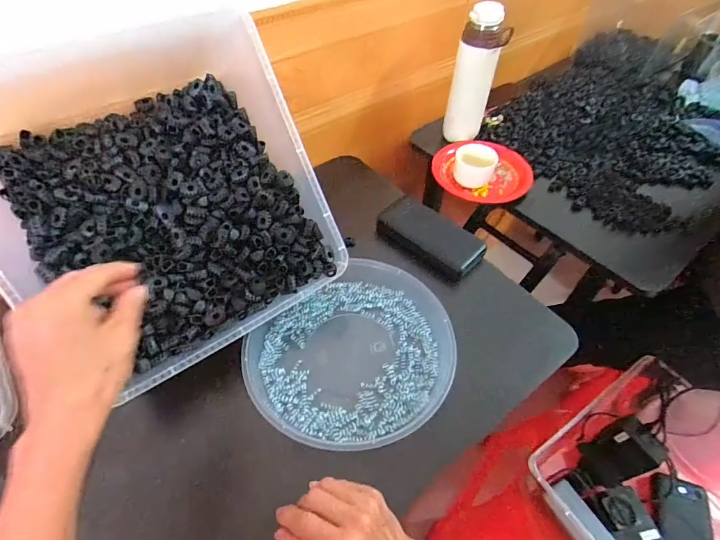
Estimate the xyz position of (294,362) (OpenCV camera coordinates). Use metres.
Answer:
(-0.077, 0.109, 0.456)

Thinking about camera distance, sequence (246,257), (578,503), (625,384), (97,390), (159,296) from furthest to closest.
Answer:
(625,384)
(578,503)
(246,257)
(159,296)
(97,390)

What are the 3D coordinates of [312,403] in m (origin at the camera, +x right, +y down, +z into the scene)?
(-0.052, 0.146, 0.424)

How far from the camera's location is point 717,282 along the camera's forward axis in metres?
0.74

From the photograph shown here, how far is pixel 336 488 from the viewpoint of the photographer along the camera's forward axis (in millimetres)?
338

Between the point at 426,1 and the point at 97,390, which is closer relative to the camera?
the point at 97,390

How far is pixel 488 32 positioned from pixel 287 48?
0.31 meters

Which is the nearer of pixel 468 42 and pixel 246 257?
pixel 246 257

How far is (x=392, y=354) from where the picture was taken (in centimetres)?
46.3

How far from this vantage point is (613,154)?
707 mm

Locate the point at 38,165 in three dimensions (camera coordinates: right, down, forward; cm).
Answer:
(-33.1, -10.8, 39.9)

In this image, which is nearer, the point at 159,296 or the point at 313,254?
the point at 159,296

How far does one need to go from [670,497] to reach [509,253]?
47.0 centimetres

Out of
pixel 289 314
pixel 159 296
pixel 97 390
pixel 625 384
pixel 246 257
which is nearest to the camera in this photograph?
pixel 97 390

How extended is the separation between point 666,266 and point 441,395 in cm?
42.3

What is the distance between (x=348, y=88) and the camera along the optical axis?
0.66 metres

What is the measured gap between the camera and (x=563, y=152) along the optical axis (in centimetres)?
70.1

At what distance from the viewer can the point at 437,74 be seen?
2.428ft

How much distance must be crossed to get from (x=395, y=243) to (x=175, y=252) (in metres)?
0.32

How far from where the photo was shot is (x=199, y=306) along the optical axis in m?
0.41

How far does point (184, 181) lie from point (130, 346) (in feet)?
0.76

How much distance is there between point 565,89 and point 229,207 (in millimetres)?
729

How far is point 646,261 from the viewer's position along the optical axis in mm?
581
